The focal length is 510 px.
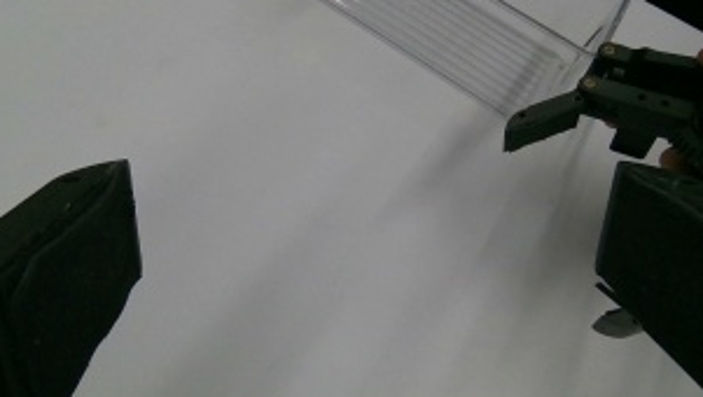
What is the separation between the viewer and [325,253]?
0.27m

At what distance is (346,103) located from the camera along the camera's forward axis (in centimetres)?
32.6

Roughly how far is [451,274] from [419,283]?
2.1cm

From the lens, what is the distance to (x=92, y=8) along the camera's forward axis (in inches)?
12.33

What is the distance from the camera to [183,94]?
29.8 centimetres

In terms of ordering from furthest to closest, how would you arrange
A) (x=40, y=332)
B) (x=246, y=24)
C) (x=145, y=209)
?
(x=246, y=24) > (x=145, y=209) > (x=40, y=332)

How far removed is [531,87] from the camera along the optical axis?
1.221 feet

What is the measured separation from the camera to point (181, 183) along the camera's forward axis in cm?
27.0

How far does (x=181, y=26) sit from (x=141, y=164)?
10.9 cm

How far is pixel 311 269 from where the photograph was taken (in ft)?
0.87

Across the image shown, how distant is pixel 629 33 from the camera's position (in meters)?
0.44

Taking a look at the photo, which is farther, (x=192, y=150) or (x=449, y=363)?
(x=192, y=150)

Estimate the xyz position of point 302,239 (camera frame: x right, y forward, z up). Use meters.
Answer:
(-0.026, 0.272, -0.022)

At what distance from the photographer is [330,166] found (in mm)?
299

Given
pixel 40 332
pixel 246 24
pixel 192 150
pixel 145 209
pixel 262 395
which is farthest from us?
pixel 246 24

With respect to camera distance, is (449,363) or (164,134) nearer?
(449,363)

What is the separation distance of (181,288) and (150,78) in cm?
13.4

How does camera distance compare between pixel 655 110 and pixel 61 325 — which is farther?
pixel 655 110

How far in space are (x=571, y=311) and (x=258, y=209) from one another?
18.5 centimetres

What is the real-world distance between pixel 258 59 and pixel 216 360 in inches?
7.47

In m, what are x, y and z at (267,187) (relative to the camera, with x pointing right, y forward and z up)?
(-0.047, 0.282, 0.006)

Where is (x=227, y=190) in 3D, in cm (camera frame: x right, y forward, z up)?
(-6.7, 27.5, 0.5)

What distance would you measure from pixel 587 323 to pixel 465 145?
0.417 feet
